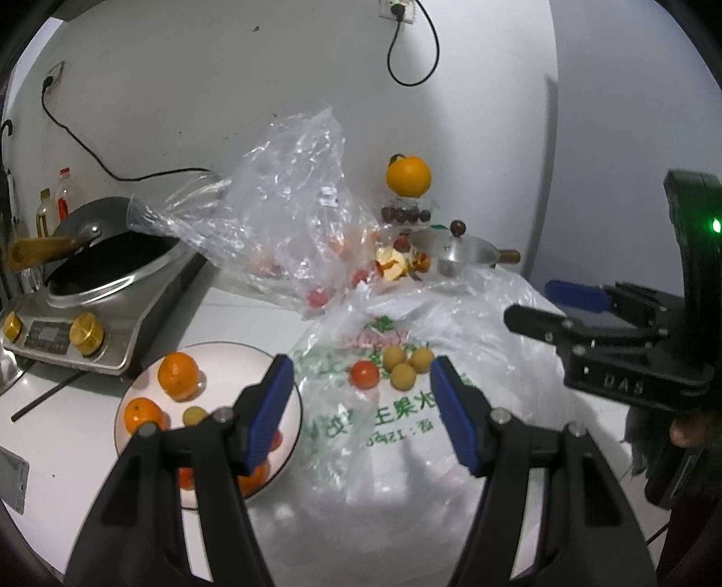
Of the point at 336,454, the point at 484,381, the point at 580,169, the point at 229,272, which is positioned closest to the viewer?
the point at 336,454

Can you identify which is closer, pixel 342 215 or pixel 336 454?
pixel 336 454

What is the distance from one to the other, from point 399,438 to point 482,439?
16.8cm

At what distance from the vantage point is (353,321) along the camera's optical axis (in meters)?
0.298

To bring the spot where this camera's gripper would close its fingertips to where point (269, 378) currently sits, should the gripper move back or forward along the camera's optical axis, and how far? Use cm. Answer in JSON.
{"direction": "back", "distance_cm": 3.3}

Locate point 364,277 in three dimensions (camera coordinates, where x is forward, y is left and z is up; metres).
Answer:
(0.403, -0.009, 0.020)

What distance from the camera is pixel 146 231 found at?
336 millimetres

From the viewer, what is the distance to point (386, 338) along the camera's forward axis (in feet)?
0.997

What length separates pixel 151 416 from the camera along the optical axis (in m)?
0.163

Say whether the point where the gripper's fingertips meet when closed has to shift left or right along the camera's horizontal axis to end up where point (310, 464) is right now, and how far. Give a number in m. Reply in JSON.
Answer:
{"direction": "left", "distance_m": 0.038}

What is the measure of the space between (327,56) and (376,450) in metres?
0.720

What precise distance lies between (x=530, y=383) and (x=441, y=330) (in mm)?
123

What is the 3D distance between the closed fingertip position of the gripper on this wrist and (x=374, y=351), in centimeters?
17.7

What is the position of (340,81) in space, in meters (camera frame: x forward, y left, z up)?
(0.499, 0.043, 0.479)

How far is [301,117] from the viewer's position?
37.9 cm

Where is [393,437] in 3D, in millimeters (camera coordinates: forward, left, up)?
(213, -30, -126)

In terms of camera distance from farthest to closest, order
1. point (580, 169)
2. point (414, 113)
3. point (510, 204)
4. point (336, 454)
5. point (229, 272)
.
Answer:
point (510, 204)
point (414, 113)
point (580, 169)
point (229, 272)
point (336, 454)

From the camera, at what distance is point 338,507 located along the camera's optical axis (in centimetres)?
15.3

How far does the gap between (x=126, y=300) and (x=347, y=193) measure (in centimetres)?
33.2

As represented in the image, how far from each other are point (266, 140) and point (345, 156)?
27.3 centimetres

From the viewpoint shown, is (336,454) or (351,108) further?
(351,108)

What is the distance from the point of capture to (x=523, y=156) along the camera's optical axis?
0.689 meters

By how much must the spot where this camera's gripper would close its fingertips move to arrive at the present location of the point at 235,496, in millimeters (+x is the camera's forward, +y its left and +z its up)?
(-85, 28, -12)

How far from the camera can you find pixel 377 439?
21.2 cm

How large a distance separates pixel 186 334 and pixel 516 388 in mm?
407

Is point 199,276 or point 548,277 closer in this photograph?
point 199,276

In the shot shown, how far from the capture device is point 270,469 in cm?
15.9
